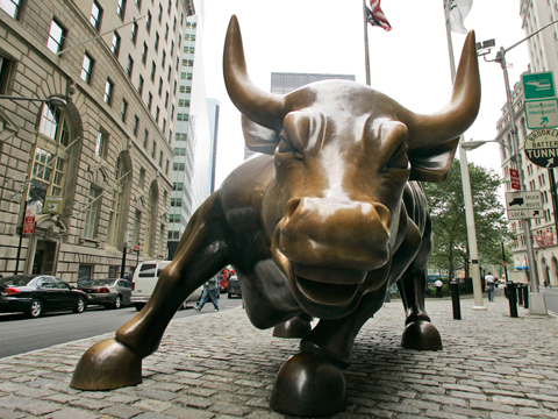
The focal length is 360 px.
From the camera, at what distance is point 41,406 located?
6.95 feet

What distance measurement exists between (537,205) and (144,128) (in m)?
29.4

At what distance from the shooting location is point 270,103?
84.5 inches

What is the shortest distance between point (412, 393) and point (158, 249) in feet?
123

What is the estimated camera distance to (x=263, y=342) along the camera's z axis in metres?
4.57

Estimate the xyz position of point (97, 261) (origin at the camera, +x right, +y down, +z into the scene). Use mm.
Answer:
(-11209, 3200, 22662)

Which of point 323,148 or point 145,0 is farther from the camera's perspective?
point 145,0

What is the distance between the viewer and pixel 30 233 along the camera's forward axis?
49.5 ft

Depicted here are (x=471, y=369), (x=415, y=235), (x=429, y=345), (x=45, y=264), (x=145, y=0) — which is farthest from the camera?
(x=145, y=0)

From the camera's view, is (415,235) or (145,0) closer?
(415,235)

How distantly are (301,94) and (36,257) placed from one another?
2134 cm

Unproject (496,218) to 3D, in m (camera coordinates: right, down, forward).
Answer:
(18.14, 0.72, 28.88)

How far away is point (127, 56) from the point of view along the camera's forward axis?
89.0ft

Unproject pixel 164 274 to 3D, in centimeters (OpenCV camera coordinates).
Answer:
(-85, 48, 272)

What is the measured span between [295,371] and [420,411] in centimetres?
81

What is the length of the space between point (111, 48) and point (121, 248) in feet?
45.8

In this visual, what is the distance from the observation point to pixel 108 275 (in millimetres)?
24547

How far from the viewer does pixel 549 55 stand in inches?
1950

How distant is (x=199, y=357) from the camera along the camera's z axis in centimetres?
354

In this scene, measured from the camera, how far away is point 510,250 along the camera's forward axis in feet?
239

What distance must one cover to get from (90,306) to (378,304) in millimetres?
17416

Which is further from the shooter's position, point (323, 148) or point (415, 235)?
point (415, 235)

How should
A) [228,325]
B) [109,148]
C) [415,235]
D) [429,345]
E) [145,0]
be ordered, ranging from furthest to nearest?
[145,0] > [109,148] > [228,325] > [429,345] > [415,235]
